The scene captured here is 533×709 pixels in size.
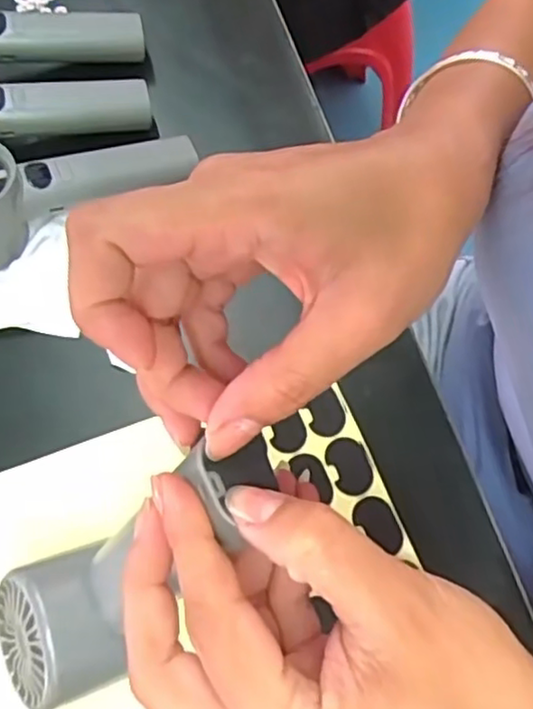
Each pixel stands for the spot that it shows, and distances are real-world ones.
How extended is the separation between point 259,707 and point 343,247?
0.114m

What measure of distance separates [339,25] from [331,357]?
0.694 metres

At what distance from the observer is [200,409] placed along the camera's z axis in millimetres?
200

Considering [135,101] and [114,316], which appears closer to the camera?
[114,316]

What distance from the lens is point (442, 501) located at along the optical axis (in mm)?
346

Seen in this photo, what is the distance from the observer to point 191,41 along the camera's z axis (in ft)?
1.487

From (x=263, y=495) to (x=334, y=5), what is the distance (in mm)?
683

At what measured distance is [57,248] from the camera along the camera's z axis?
382 millimetres

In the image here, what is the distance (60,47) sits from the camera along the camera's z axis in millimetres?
425

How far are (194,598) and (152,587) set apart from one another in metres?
0.024

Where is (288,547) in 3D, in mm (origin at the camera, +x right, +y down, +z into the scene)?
(6, 49, 176)

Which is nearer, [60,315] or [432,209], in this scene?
[432,209]

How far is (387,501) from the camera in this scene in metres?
0.341

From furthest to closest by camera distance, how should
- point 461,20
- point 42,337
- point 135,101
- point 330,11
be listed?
1. point 461,20
2. point 330,11
3. point 135,101
4. point 42,337

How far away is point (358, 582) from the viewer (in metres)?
0.173

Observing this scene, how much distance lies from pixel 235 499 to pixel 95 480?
0.544 ft

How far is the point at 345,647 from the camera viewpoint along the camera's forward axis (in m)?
0.178

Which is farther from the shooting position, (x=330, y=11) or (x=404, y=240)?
(x=330, y=11)

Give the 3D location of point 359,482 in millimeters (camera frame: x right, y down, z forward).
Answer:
(46, 63, 342)

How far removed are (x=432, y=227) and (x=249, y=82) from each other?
306 millimetres

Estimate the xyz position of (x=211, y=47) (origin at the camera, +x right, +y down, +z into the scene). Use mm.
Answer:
(-37, -210, 454)

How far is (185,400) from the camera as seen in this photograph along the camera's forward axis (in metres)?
0.199

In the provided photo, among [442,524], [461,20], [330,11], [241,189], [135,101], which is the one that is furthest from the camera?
[461,20]
